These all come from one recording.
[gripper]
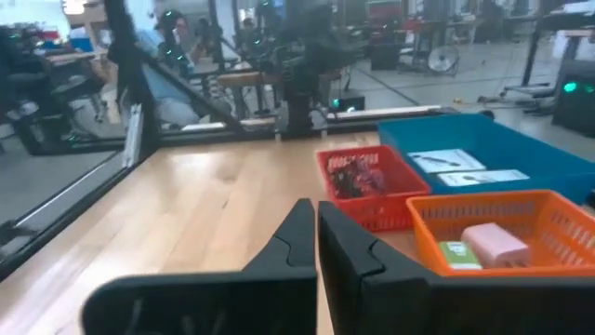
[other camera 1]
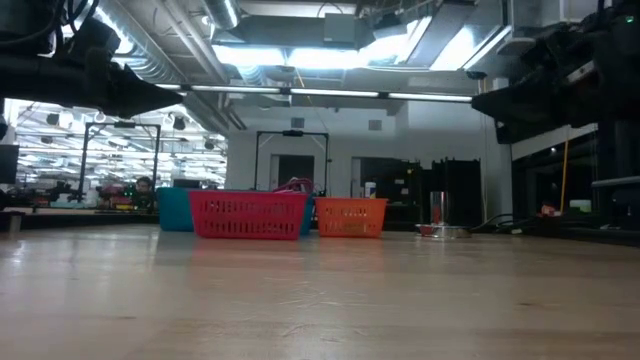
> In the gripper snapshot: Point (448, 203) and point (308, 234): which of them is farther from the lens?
Point (448, 203)
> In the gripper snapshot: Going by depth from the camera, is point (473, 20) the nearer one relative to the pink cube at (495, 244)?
No
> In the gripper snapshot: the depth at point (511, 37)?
3841mm
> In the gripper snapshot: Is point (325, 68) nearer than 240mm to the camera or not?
No
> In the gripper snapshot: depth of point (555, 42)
3478mm
